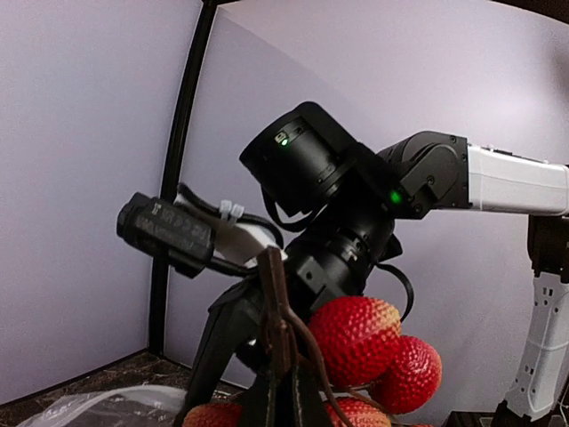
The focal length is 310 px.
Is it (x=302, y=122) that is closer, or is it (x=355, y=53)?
(x=302, y=122)

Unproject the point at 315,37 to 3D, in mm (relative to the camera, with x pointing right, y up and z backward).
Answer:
(88, 406, -619)

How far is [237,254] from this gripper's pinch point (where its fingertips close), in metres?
0.087

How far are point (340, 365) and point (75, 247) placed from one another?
0.554 m

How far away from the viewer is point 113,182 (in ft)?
1.831

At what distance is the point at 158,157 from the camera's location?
682 millimetres

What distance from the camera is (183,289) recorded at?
70.0cm

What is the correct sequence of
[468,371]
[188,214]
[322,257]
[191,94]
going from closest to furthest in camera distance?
[188,214] → [322,257] → [468,371] → [191,94]

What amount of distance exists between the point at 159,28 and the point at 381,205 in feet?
2.180

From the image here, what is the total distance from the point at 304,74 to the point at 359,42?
0.147 meters

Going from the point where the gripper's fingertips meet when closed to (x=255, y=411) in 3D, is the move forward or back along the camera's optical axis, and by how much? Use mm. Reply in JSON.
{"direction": "back", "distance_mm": 28}

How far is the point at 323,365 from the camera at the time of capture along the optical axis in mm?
85

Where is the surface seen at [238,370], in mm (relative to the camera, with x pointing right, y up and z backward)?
(-89, -363, -646)

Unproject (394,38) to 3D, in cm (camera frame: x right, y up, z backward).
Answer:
(25.7, 38.4, -55.8)

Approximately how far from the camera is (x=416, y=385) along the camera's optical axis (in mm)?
95

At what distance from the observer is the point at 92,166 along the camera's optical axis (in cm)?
50.0

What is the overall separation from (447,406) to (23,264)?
0.848m

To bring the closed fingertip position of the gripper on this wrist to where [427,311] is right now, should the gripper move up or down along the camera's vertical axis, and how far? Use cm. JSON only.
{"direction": "down", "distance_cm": 13.4}

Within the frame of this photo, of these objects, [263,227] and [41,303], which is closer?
[263,227]

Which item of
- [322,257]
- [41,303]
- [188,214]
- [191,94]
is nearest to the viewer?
[188,214]

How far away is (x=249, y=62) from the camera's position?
672 millimetres

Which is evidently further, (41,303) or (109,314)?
(109,314)

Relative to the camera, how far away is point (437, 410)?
0.494m

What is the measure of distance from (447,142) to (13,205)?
0.559 metres

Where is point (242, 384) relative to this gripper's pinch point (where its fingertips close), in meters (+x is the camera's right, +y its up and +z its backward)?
(-0.084, -0.347, -0.548)

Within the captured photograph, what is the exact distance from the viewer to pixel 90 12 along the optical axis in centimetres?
40.3

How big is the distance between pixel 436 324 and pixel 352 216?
456 mm
